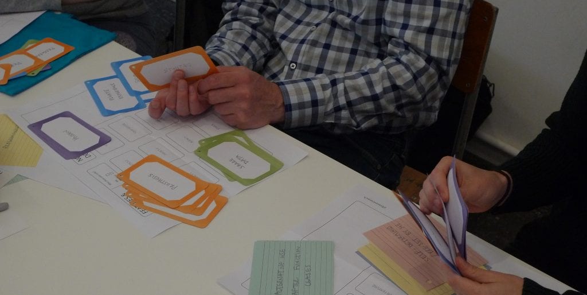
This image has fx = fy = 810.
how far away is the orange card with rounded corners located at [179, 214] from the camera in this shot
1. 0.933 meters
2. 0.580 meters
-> 1
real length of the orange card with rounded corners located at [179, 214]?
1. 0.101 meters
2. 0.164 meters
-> 1
